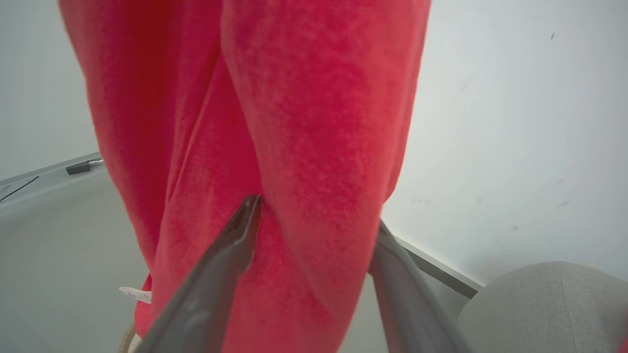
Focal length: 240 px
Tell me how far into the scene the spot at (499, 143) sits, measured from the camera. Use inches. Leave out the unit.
17.6
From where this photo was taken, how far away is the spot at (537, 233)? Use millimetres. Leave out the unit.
465
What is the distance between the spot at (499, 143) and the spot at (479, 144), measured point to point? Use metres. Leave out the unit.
0.033
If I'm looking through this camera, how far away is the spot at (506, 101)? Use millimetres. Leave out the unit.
415
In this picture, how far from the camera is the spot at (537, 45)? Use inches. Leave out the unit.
14.2
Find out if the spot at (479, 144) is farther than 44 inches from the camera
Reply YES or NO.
NO
